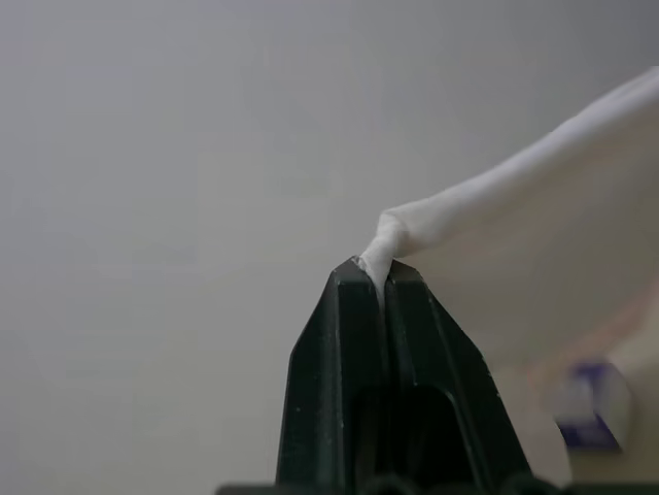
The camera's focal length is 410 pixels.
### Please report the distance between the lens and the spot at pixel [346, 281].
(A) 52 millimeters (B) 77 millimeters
(B) 77 millimeters

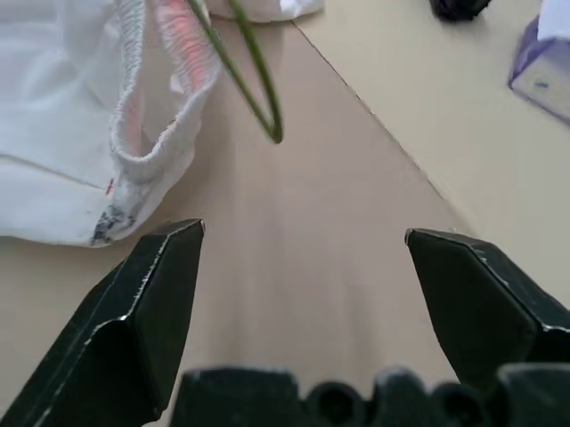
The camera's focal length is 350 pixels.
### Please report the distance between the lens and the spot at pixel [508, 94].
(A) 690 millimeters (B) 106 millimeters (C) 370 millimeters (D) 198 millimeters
(C) 370 millimeters

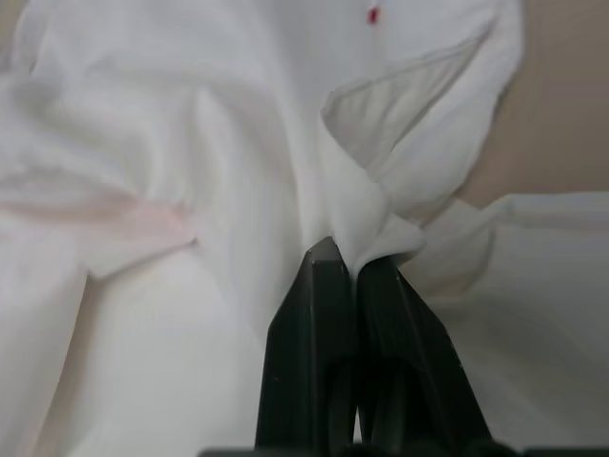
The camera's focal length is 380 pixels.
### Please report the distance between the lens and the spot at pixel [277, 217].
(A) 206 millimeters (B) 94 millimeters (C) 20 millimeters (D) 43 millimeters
(B) 94 millimeters

